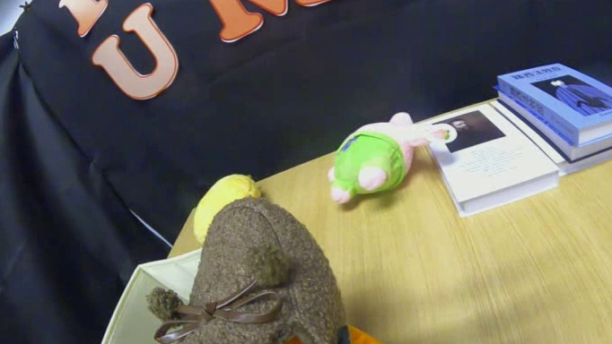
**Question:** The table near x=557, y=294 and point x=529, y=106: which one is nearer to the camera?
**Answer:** the table near x=557, y=294

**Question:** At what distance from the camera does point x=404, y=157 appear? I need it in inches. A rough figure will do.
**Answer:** roughly 17 in

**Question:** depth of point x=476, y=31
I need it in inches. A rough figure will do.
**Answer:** roughly 21 in

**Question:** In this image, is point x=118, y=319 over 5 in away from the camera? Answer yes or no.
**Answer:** yes

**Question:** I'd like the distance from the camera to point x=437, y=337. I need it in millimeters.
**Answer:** roughly 251 mm

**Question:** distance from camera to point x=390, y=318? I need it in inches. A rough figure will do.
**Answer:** roughly 12 in

